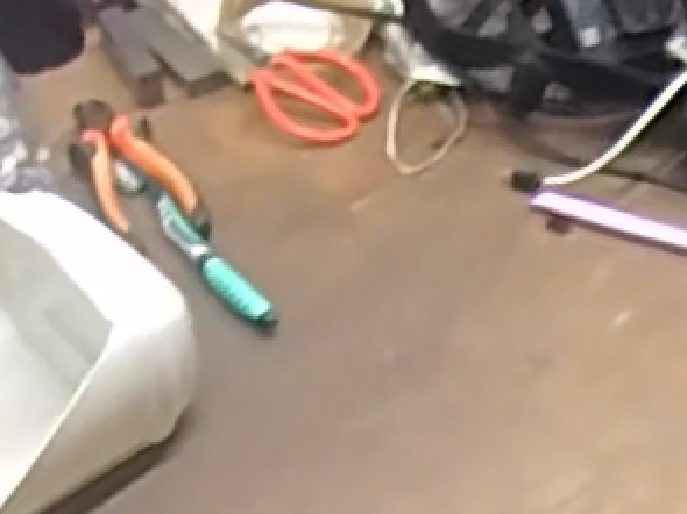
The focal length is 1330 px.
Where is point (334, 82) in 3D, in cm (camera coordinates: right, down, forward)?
(-0.6, -10.9, 83.0)

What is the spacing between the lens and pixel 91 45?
0.914 m

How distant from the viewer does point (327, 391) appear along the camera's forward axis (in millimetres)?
653

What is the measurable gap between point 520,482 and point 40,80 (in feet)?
1.472

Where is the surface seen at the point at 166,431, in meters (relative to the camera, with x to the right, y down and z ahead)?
(-0.080, 0.079, 0.610)

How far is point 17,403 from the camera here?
667 mm

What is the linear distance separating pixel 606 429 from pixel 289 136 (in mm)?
293

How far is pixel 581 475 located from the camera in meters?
0.594

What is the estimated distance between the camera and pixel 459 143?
0.797 meters

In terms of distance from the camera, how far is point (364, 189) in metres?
0.772

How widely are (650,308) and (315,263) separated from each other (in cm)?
18.0

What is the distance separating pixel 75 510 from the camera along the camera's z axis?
60.1 centimetres

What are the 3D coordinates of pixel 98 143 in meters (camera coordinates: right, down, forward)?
(-0.148, -0.069, 0.806)

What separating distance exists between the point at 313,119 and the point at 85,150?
0.138 metres

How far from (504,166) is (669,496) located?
0.249 metres

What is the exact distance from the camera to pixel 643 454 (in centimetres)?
60.1

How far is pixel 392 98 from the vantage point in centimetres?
82.3

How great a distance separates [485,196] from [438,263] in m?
0.059
